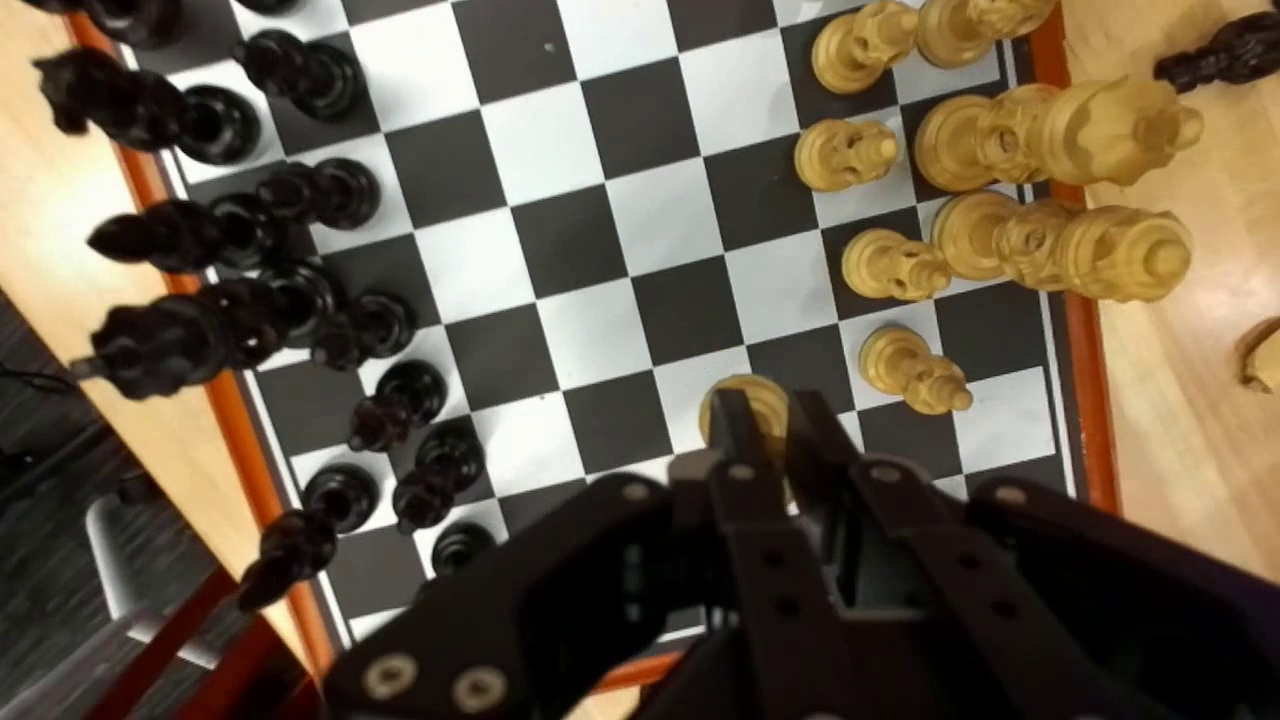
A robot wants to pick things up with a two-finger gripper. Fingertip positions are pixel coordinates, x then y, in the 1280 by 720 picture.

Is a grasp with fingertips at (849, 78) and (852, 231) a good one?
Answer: Yes

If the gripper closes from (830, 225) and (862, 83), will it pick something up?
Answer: Yes

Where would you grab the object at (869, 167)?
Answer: [[798, 170], [900, 143]]

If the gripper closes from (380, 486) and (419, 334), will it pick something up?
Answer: No

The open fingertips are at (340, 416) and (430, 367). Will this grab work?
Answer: Yes

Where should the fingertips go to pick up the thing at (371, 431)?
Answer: [[345, 425], [450, 397]]

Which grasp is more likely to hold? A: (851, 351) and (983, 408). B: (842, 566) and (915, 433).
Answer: A

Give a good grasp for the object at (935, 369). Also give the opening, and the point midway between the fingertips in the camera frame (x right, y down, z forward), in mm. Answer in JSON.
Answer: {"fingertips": [[846, 344], [993, 407]], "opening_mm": 62, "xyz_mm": [104, 6, 274]}

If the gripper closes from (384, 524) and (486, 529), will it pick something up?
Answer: No

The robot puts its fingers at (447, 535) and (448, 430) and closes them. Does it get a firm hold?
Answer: Yes

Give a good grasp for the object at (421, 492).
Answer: [[381, 485], [484, 481]]

